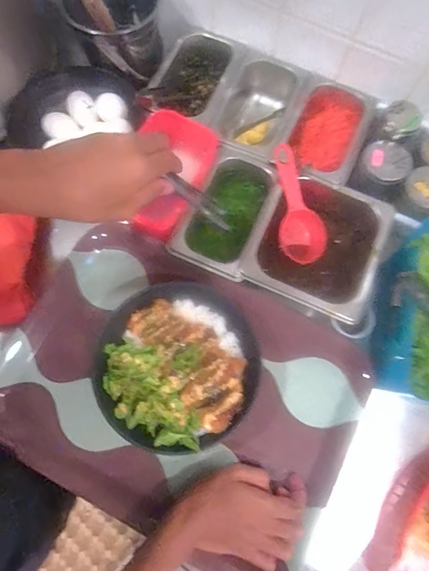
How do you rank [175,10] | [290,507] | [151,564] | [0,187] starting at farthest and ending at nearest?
1. [175,10]
2. [290,507]
3. [151,564]
4. [0,187]

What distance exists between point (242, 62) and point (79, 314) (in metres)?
0.433

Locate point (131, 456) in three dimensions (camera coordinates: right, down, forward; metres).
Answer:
(-0.101, 0.209, 0.453)

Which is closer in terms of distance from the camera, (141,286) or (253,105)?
(141,286)

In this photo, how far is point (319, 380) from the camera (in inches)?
18.65

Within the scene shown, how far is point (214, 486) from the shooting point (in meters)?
0.405

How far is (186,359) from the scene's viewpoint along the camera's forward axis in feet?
1.369

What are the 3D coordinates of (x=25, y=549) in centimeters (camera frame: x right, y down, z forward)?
(-21.1, 29.6, 41.4)

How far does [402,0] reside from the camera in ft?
1.415

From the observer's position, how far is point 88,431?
1.506 feet

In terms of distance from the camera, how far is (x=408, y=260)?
0.435 metres

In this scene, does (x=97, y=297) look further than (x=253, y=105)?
No

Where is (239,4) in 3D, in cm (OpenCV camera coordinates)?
(3.5, -39.2, 51.6)

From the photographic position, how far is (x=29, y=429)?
1.488ft

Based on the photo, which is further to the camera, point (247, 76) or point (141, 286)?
point (247, 76)

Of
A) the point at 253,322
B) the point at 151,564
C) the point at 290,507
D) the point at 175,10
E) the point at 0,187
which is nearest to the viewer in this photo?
the point at 0,187

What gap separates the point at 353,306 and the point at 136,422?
0.937 feet

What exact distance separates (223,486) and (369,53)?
56.9 cm

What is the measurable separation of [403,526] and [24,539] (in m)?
0.435

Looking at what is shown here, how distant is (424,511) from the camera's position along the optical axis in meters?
0.438

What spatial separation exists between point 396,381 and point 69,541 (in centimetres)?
98.0

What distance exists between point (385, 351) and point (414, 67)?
37.1cm

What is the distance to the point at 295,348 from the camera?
0.485 meters
